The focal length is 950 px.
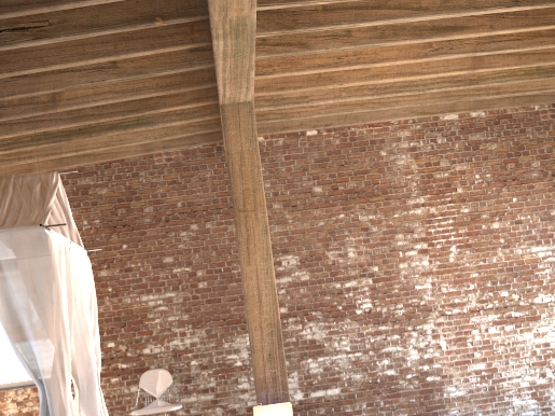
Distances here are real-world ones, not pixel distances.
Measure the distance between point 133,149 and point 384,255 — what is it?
3103 mm

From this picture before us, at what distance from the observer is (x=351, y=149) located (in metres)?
11.1

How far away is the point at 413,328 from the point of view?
10777mm

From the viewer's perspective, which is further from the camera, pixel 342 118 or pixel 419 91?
pixel 342 118

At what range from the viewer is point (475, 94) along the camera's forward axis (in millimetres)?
10538

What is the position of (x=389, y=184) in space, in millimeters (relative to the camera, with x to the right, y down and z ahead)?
(1300, -265, 11014)

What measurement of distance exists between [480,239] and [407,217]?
886 millimetres

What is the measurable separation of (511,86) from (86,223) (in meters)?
4.98

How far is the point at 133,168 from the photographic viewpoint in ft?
35.9

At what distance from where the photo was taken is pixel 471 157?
1109 centimetres

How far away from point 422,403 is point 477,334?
102 cm

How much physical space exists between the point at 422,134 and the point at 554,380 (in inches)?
128

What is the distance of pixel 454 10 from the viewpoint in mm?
7589

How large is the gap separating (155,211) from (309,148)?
190 centimetres

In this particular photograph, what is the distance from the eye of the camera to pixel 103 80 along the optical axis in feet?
26.3

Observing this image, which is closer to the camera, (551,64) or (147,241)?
(551,64)

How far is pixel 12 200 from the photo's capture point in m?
7.85

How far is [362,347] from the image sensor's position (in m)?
10.7

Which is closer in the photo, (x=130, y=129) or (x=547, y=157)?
(x=130, y=129)

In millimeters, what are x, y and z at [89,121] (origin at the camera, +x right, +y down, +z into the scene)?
(-1764, -808, 9156)

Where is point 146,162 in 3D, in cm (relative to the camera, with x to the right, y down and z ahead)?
(-149, -51, 1097)
